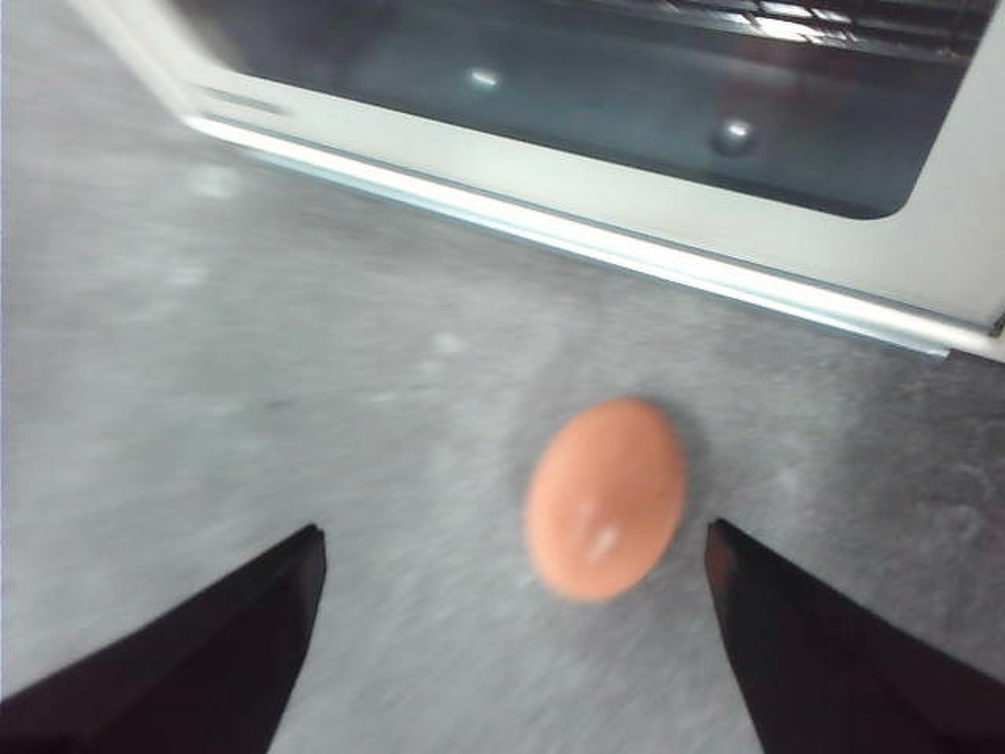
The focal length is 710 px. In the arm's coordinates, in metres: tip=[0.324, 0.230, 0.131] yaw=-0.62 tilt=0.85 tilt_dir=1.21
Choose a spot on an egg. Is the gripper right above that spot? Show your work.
Egg: at (608, 497)
Where the gripper would land: (608, 615)
Error right in the picture ≈ 0.006 m
Error up in the picture ≈ 0.025 m
Picture right, in the arm's axes = (cos(yaw), sin(yaw)) = (cos(-0.62), sin(-0.62)) = (0.814, -0.581)
Picture up, in the arm's axes = (-sin(yaw), cos(yaw)) = (0.581, 0.814)
Move = error right * picture right + error up * picture up = 0.006 * (0.814, -0.581) + 0.025 * (0.581, 0.814) = (0.019, 0.017) m
New position = tip + move = (0.324, 0.230) + (0.019, 0.017) = (0.343, 0.247) m
Distance to move = sqrt(0.019^2 + 0.017^2) = 0.025 m
Lined up (within 0.02 m)? 0.025 >= 0.02, so no
